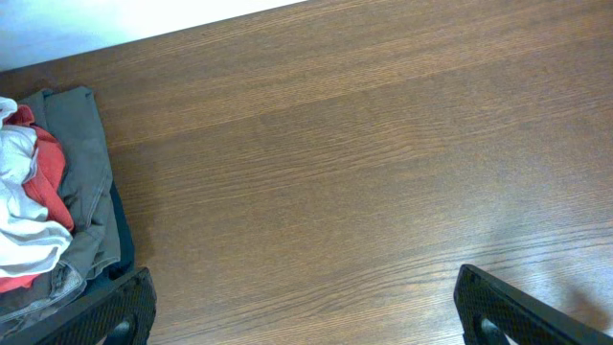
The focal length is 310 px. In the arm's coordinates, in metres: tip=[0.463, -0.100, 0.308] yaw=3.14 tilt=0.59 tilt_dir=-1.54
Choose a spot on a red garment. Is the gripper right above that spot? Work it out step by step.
Red garment: pixel (41, 186)
Where the gripper would land: (312, 230)
Gap right in the picture ≈ -0.287 m
Gap up in the picture ≈ 0.049 m
Picture right, in the arm's axes = (cos(yaw), sin(yaw)) = (cos(3.14), sin(3.14)) = (-1.000, 0.002)
Picture up, in the arm's axes = (-sin(yaw), cos(yaw)) = (-0.002, -1.000)
Move = gap right × picture right + gap up × picture up = -0.287 × (-1.000, 0.002) + 0.049 × (-0.002, -1.000) = (0.287, -0.050) m
Target = tip + move = (0.463, -0.100) + (0.287, -0.050) = (0.750, -0.150) m
Distance to move = √(0.287² + (-0.050)²) = 0.291 m
Lined up (within 0.02 m)? 0.291 ≥ 0.02, so no
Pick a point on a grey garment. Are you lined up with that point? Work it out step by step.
Grey garment: pixel (64, 110)
Where the gripper would land: (312, 230)
Gap right in the picture ≈ -0.313 m
Gap up in the picture ≈ 0.149 m
Picture right, in the arm's axes = (cos(yaw), sin(yaw)) = (cos(3.14), sin(3.14)) = (-1.000, 0.002)
Picture up, in the arm's axes = (-sin(yaw), cos(yaw)) = (-0.002, -1.000)
Move = gap right × picture right + gap up × picture up = -0.313 × (-1.000, 0.002) + 0.149 × (-0.002, -1.000) = (0.313, -0.150) m
Target = tip + move = (0.463, -0.100) + (0.313, -0.150) = (0.776, -0.250) m
Distance to move = √(0.313² + (-0.150)²) = 0.347 m
Lined up (within 0.02 m)? 0.347 ≥ 0.02, so no
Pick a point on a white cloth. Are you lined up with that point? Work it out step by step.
White cloth: pixel (34, 239)
Where the gripper would land: (312, 230)
Gap right in the picture ≈ -0.276 m
Gap up in the picture ≈ -0.005 m
Picture right, in the arm's axes = (cos(yaw), sin(yaw)) = (cos(3.14), sin(3.14)) = (-1.000, 0.002)
Picture up, in the arm's axes = (-sin(yaw), cos(yaw)) = (-0.002, -1.000)
Move = gap right × picture right + gap up × picture up = -0.276 × (-1.000, 0.002) + (-0.005) × (-0.002, -1.000) = (0.276, 0.004) m
Target = tip + move = (0.463, -0.100) + (0.276, 0.004) = (0.739, -0.096) m
Distance to move = √(0.276² + 0.004²) = 0.276 m
Lined up (within 0.02 m)? 0.276 ≥ 0.02, so no
